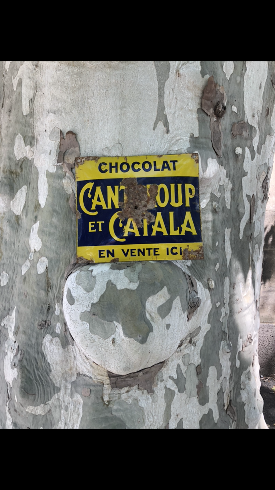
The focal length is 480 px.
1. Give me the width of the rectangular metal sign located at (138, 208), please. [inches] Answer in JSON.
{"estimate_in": 13.6}
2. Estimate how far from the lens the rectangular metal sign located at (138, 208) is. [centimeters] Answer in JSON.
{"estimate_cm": 136.3}
